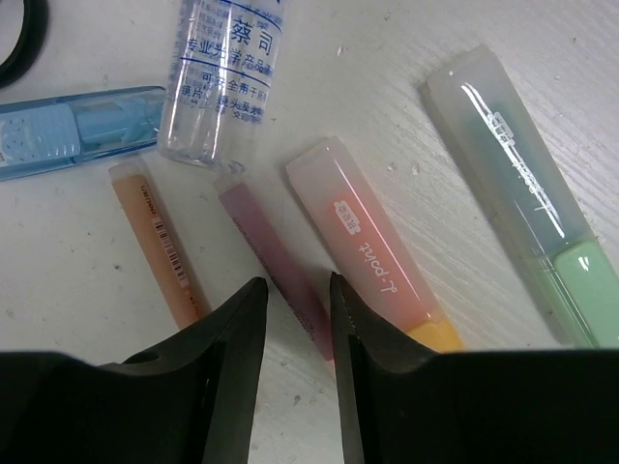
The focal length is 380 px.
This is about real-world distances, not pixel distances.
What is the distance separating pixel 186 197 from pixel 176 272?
29 mm

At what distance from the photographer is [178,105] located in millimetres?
121

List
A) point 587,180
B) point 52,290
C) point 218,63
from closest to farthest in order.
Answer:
point 218,63, point 587,180, point 52,290

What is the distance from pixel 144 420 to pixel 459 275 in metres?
0.12

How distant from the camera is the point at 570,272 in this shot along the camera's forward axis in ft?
0.42

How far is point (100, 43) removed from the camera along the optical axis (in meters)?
0.14

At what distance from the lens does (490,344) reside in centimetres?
14.9

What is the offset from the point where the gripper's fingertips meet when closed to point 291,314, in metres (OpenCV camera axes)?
(-0.003, 0.013, 0.006)

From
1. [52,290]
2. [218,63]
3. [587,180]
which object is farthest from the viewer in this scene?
[52,290]

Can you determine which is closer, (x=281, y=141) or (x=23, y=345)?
(x=281, y=141)

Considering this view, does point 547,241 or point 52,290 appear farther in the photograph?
point 52,290

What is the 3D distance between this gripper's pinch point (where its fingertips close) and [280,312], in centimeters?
1.5

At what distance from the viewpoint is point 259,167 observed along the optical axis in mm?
143

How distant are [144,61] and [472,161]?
123 millimetres

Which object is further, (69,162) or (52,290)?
(52,290)

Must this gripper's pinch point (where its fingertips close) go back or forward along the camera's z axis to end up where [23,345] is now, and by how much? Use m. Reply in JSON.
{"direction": "forward", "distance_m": 0.018}

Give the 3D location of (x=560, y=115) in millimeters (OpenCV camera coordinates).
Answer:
(86, -41, 131)

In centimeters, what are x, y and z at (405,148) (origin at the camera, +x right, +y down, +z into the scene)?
(3.4, -3.1, 13.7)

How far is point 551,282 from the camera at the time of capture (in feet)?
0.43

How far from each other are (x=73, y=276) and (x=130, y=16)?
0.10 m

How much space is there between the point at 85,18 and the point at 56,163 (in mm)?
54

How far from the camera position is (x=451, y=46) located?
12.9cm

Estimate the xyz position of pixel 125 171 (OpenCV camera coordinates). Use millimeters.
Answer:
(-72, -24, 147)

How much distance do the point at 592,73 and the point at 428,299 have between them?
3.70 inches

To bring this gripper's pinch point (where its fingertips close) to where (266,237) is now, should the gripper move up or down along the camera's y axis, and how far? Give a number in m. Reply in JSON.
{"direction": "up", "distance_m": 0.018}

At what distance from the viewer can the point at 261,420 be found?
16.5 centimetres

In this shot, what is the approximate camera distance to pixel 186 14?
0.376ft
